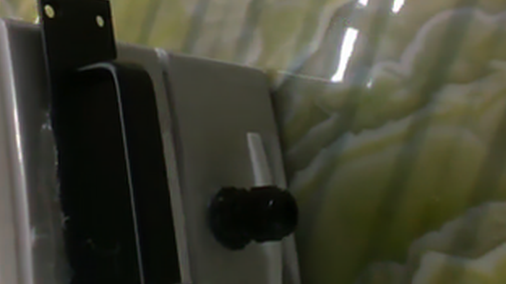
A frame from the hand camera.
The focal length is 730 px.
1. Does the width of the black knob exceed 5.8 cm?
no
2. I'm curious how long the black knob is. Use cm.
4.0
